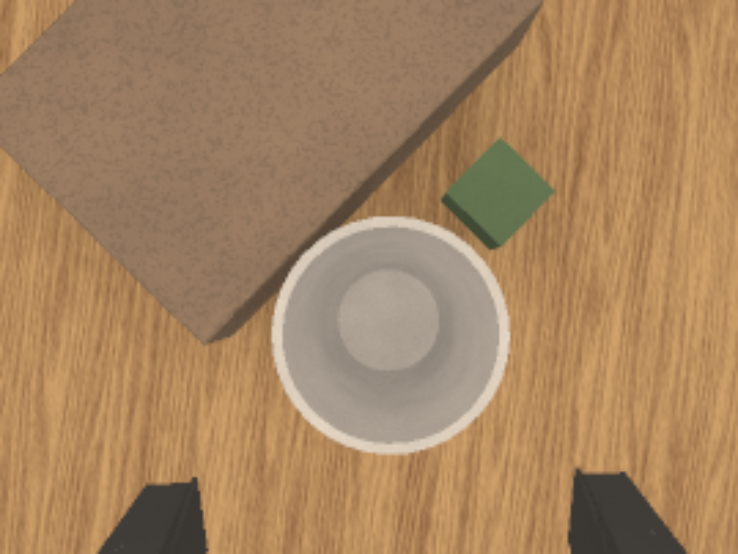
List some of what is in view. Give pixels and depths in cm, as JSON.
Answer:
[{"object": "cup", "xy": [390, 335], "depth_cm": 31.2}, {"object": "block", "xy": [497, 196], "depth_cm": 28.6}, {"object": "box", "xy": [259, 58], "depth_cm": 26.6}]

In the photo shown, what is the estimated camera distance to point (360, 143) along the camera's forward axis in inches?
10.42

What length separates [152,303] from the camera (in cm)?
31.8

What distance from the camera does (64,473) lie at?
31.8 cm

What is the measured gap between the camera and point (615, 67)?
0.32 meters

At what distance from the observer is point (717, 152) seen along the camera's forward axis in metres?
0.31

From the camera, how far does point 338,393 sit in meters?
0.25

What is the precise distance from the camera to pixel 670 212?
12.37 inches

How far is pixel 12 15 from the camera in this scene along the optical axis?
12.62 inches

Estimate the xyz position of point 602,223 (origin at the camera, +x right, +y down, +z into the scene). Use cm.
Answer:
(9.7, -2.2, 31.5)
